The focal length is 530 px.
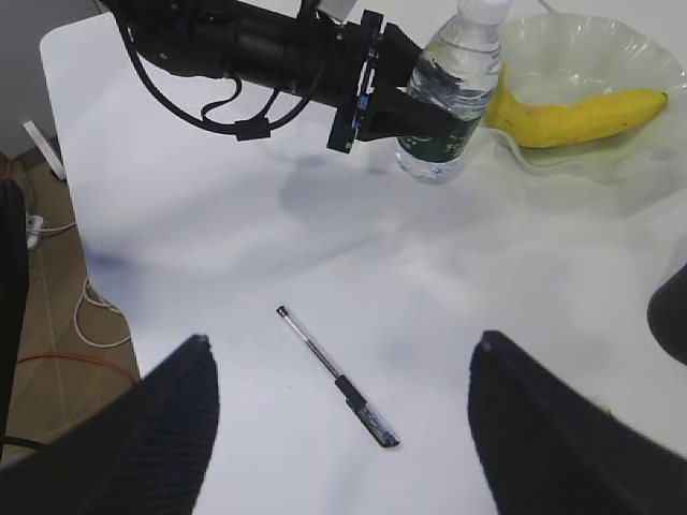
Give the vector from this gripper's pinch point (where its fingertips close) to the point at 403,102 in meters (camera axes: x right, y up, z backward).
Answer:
(0.043, 0.123, -0.262)

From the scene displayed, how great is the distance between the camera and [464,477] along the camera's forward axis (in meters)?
0.398

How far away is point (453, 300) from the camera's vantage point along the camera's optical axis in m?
0.473

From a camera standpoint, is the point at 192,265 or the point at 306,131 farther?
the point at 306,131

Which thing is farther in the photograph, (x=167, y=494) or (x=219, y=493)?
(x=219, y=493)

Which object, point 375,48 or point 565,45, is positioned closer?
point 375,48

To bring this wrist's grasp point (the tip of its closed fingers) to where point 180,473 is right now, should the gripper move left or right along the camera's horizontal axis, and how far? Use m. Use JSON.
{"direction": "left", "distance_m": 0.028}

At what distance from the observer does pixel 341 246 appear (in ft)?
1.672

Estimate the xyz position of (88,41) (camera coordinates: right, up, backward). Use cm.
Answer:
(-33.9, 25.8, -70.2)

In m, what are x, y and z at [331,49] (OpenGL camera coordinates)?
(-0.010, 0.131, -0.372)

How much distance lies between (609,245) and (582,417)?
461mm

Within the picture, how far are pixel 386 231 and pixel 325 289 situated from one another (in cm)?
8.5

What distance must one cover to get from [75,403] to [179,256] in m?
0.993

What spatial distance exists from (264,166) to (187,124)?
116mm

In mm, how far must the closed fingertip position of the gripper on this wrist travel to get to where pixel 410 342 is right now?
346

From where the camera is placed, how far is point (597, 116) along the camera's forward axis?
525mm

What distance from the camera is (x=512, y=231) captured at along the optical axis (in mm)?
508

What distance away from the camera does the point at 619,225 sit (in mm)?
503

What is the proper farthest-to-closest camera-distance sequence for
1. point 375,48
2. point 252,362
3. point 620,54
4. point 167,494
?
point 620,54 → point 252,362 → point 375,48 → point 167,494

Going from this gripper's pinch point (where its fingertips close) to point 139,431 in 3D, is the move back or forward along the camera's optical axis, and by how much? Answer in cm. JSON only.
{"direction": "back", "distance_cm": 4.3}

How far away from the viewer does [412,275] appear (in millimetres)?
489

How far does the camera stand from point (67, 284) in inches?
57.79

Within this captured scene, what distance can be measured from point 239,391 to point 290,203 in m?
0.194

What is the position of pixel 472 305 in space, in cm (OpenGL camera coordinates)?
(11.4, -6.1, -47.0)

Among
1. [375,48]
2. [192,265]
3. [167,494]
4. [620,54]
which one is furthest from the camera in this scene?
[620,54]

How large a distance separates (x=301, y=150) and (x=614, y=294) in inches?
13.32

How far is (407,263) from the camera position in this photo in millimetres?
496
